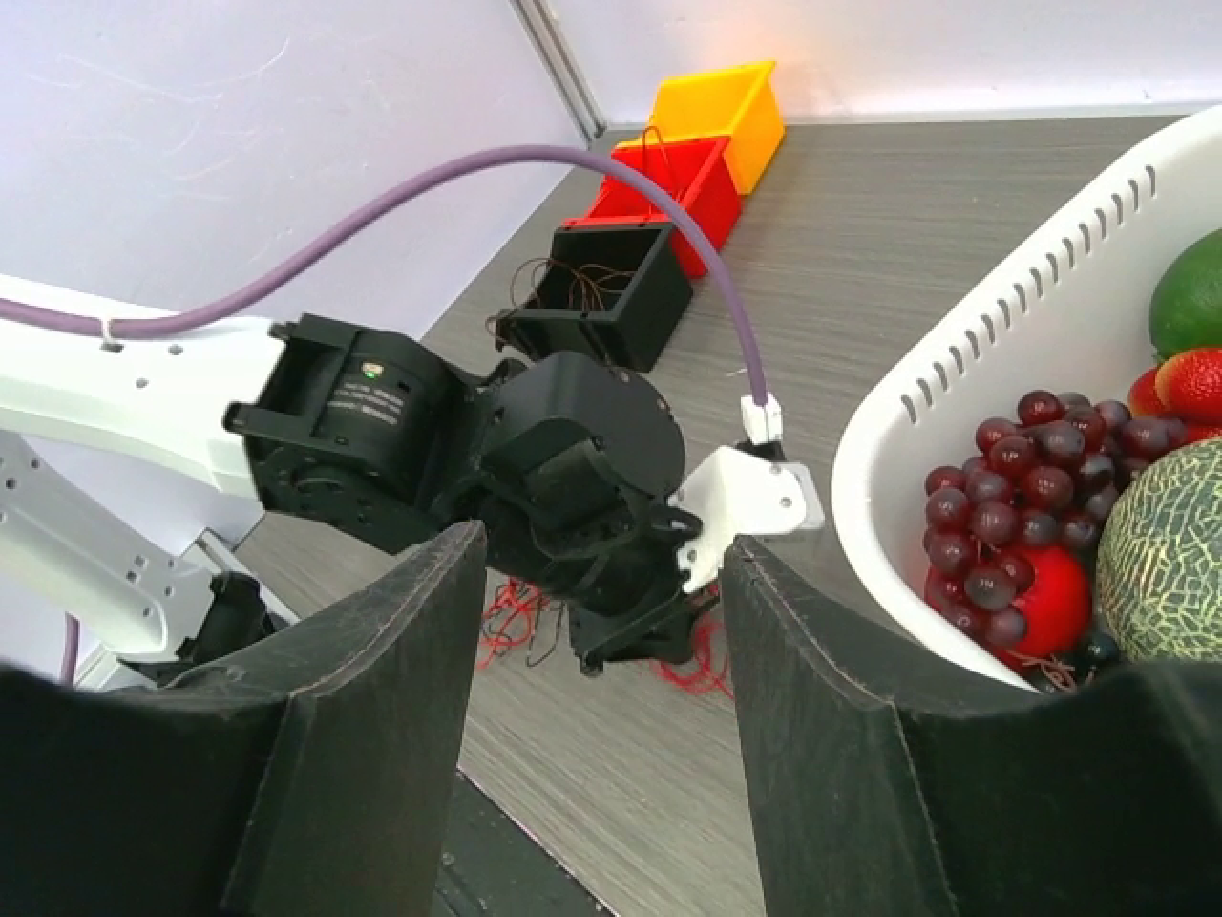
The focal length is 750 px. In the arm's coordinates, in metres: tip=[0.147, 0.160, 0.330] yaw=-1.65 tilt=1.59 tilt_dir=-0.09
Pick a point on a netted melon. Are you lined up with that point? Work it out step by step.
Netted melon: at (1159, 549)
Going straight down, the gripper lands at: (895, 876)
Gap right in the picture ≈ 0.145 m
Gap up in the picture ≈ 0.085 m
Picture right, in the arm's axes = (cos(yaw), sin(yaw)) = (cos(-1.65), sin(-1.65)) = (-0.079, -0.997)
Picture up, in the arm's axes = (-sin(yaw), cos(yaw)) = (0.997, -0.079)
Move = gap right × picture right + gap up × picture up = 0.145 × (-0.079, -0.997) + 0.085 × (0.997, -0.079) = (0.073, -0.151) m
Goal = tip + move = (0.147, 0.160) + (0.073, -0.151) = (0.220, 0.009) m
Distance to move = √(0.073² + (-0.151)²) = 0.168 m
Lined up (within 0.02 m)? 0.168 ≥ 0.02, so no
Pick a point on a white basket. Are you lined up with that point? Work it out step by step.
White basket: at (1054, 319)
Going straight down, the gripper lands at: (895, 876)
Gap right in the picture ≈ 0.155 m
Gap up in the picture ≈ 0.224 m
Picture right, in the arm's axes = (cos(yaw), sin(yaw)) = (cos(-1.65), sin(-1.65)) = (-0.079, -0.997)
Picture up, in the arm's axes = (-sin(yaw), cos(yaw)) = (0.997, -0.079)
Move = gap right × picture right + gap up × picture up = 0.155 × (-0.079, -0.997) + 0.224 × (0.997, -0.079) = (0.211, -0.172) m
Goal = tip + move = (0.147, 0.160) + (0.211, -0.172) = (0.358, -0.012) m
Distance to move = √(0.211² + (-0.172)²) = 0.272 m
Lined up (within 0.02 m)? 0.272 ≥ 0.02, so no
